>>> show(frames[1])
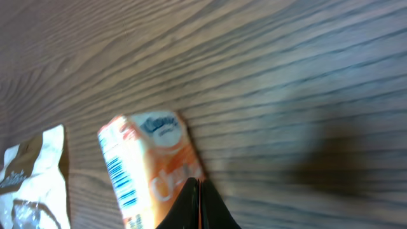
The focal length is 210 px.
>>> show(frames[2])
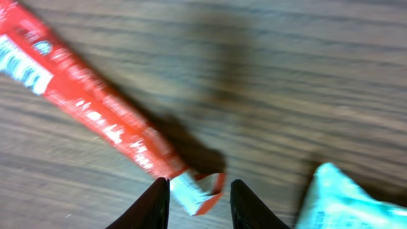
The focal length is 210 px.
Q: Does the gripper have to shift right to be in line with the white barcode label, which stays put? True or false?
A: false
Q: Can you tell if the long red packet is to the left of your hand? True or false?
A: true
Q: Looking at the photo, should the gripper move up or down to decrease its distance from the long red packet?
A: up
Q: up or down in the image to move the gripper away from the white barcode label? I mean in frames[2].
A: down
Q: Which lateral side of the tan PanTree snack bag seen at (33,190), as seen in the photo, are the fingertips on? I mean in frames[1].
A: right
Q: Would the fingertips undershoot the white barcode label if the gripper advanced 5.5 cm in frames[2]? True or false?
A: false
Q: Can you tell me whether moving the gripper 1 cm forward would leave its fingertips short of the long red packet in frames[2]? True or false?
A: true
